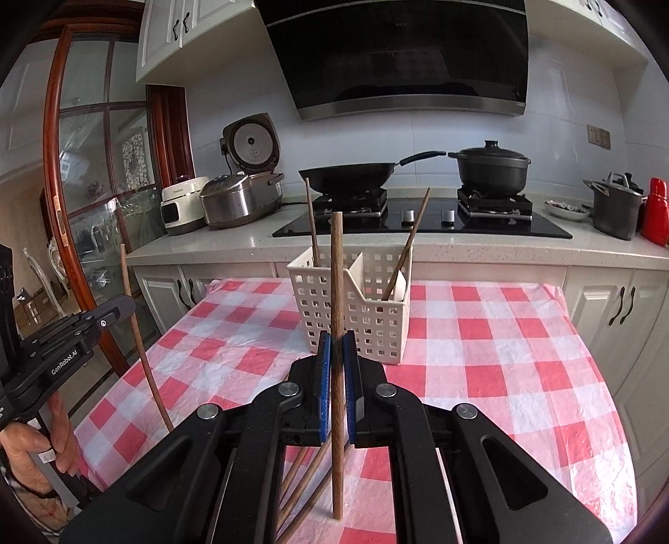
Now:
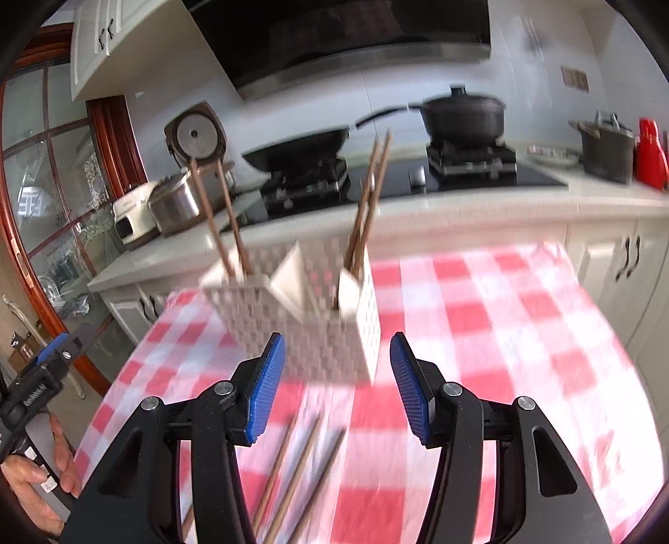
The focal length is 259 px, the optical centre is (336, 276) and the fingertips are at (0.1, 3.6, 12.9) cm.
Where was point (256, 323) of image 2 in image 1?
[323, 305]
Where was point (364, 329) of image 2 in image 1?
[404, 320]
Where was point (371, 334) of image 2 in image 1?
[406, 326]
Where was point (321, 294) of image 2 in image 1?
[371, 292]
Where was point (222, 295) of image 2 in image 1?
[305, 277]
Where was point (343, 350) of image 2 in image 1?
[387, 332]
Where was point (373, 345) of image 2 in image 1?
[405, 335]
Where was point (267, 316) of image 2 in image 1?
[333, 300]
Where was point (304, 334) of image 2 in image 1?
[361, 315]
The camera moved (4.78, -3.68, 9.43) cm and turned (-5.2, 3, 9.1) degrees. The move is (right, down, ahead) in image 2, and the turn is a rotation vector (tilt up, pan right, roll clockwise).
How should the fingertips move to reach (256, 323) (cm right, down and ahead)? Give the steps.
Match in image 1: (323, 305)
Lens distortion: too large to triangulate
Depth by eye ≈ 23.1 cm
Right of the camera ≈ -7.5 cm
Down from the camera ≈ 4.4 cm
Offset = (right, down, depth) − fingertips = (-7.5, 4.4, 23.1) − (0.1, 3.6, 12.9) = (-7.6, 0.8, 10.2) cm
Is that point where the fingertips would close? no
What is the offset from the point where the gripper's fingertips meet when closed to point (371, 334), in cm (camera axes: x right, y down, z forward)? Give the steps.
Match in image 1: (406, 326)
Lens distortion: small
Corrected for the turn = (406, 326) rotated by (5.2, -3, -9.1) degrees = (396, 291)
Disparity in y = 291 − 334 = -43 px
Pixels from centre = 291 − 276 = 15 px
Depth = (focal length × move down − pixels from centre × move ahead) ÷ disparity = (259 × (-3.68) − 15 × 9.43) ÷ (-43) = (-953.12 − 141.45) ÷ (-43) = -1094.57 ÷ (-43) = 25.5 cm
Right of the camera ≈ 3.5 cm
Down from the camera ≈ 5.8 cm
Offset = (right, down, depth) − fingertips = (3.5, 5.8, 25.5) − (0.1, 3.6, 12.9) = (3.4, 2.2, 12.6) cm
Is that point where the fingertips would close? no
